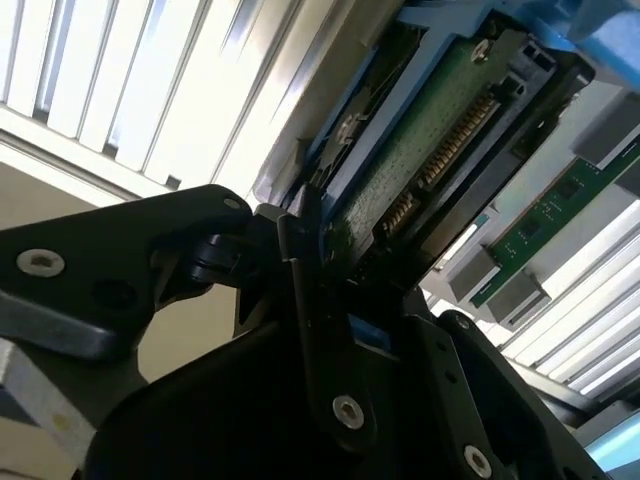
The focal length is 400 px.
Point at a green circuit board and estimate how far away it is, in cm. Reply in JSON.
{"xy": [583, 180], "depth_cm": 22.1}
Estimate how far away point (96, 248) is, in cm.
7.5
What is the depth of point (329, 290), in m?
0.10
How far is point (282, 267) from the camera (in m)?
0.10
